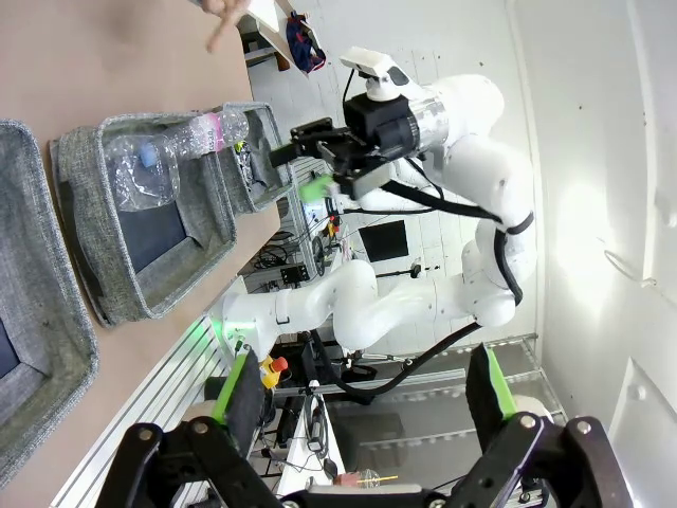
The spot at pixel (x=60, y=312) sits 26.9 cm from the camera.
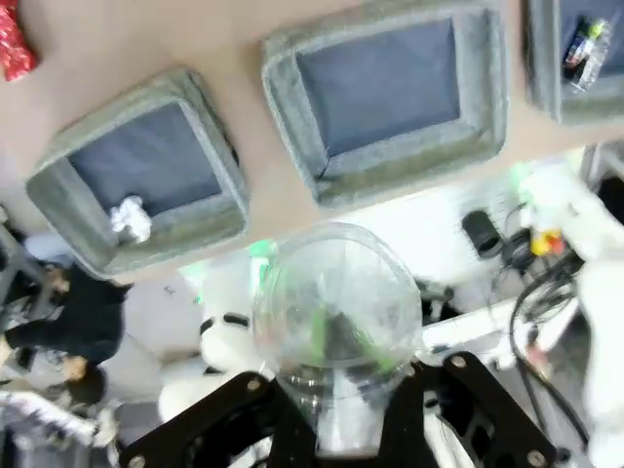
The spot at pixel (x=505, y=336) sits 108.9 cm from the camera.
